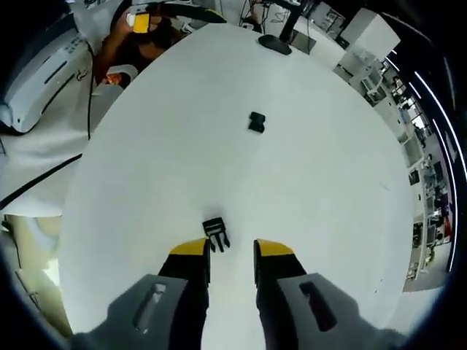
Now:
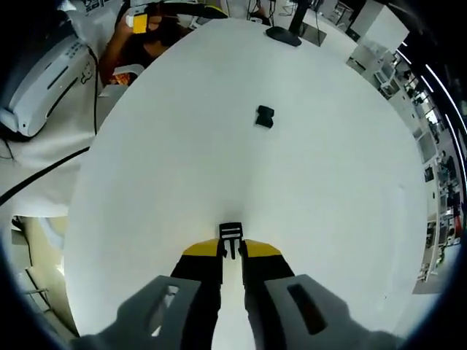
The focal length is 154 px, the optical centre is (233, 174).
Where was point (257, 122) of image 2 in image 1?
[249, 128]
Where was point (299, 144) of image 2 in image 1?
[286, 149]
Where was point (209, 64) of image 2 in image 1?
[202, 69]
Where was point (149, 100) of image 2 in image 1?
[142, 101]
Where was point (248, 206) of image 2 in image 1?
[235, 207]
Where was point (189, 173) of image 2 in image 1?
[179, 174]
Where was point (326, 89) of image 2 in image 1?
[314, 97]
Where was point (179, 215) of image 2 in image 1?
[168, 214]
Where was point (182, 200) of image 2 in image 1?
[171, 199]
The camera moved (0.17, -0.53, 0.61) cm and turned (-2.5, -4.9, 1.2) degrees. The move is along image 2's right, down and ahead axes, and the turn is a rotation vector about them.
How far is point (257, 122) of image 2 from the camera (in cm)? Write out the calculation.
Match in image 1: (249, 128)
Lens distortion: small
Without the rotation = (249, 128) rotated by (2.5, 4.9, -1.2) degrees = (262, 119)
Shift in x = 262 - 257 = 5 px, too small to triangulate
Estimated depth ~ 17.8 cm
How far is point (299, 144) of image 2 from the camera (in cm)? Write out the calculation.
Match in image 1: (286, 149)
Lens distortion: too large to triangulate
Estimated depth ~ 18.0 cm
